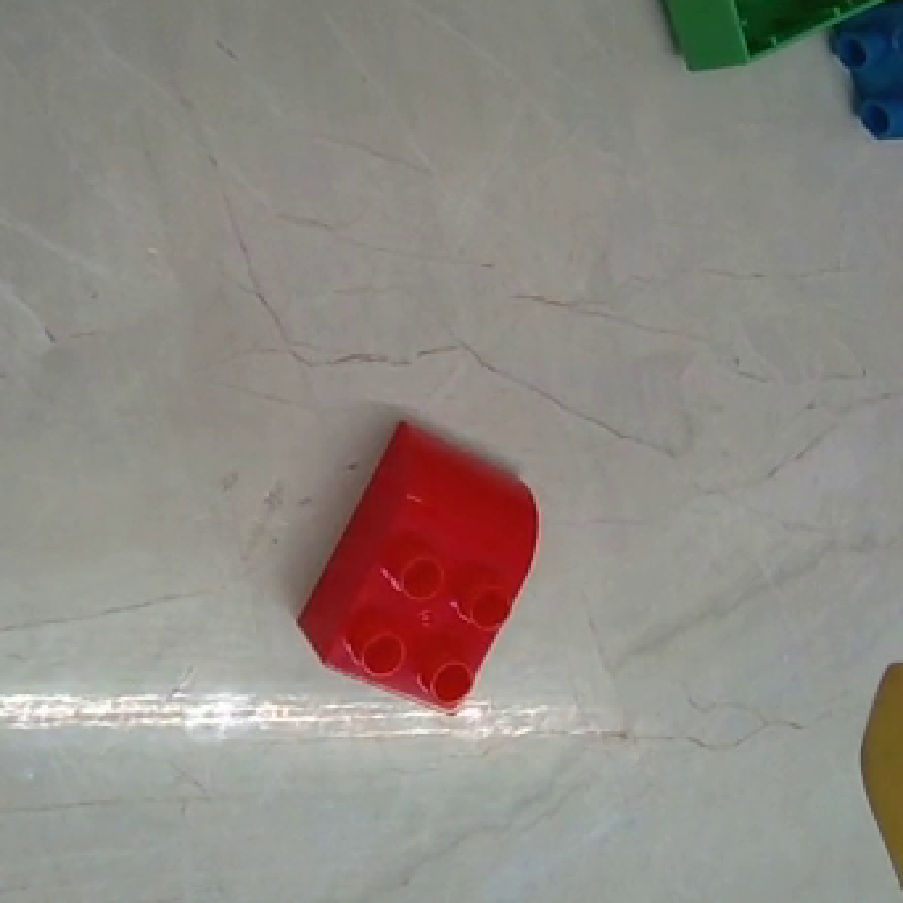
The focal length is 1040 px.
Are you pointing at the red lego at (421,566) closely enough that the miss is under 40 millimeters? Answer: No
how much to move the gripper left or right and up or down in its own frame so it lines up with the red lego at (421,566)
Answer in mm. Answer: 15 millimeters right / 54 millimeters down
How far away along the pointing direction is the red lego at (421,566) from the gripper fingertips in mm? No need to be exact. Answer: 88 millimeters
